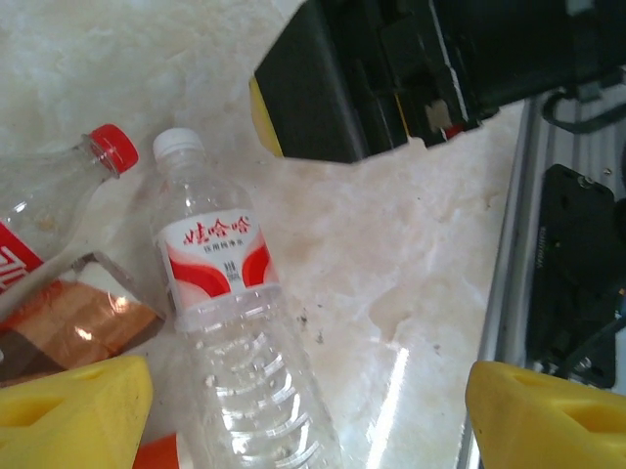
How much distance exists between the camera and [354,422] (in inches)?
9.52

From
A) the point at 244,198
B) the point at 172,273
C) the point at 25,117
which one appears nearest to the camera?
the point at 172,273

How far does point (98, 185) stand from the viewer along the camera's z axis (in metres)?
0.240

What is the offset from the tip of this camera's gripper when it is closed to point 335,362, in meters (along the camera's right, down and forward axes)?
(0.018, 0.048, 0.161)

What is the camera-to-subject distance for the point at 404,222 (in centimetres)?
31.2

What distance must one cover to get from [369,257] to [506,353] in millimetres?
126

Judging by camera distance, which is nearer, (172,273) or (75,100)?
(172,273)

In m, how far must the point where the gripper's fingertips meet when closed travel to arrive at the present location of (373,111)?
0.095

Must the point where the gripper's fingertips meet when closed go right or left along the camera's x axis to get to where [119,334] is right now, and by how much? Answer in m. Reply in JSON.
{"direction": "left", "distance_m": 0.089}

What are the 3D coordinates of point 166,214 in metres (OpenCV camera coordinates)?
(-0.077, -0.013, 0.212)

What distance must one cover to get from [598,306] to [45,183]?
40.8 cm

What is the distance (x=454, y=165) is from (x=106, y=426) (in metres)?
0.341

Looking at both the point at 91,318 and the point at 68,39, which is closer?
the point at 91,318

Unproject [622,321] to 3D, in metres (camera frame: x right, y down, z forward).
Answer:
(0.252, 0.067, 0.304)

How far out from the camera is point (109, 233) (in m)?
0.254

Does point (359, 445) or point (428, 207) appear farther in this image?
point (428, 207)

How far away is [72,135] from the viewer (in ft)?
0.906

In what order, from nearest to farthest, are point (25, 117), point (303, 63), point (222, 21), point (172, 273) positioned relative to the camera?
point (303, 63) < point (172, 273) < point (25, 117) < point (222, 21)

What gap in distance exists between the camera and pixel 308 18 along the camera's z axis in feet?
0.443

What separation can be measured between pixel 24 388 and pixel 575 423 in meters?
0.099

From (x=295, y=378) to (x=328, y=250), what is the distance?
9.3cm

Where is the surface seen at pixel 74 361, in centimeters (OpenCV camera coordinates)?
(-10.4, 5.5, 17.1)

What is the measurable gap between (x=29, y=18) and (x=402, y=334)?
38.4 centimetres

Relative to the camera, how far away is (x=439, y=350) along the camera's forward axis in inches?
10.80

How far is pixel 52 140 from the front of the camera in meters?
0.271

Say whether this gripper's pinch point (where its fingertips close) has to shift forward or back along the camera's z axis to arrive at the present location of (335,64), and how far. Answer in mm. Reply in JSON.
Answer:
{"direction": "forward", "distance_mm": 44}

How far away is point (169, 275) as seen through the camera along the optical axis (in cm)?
20.1
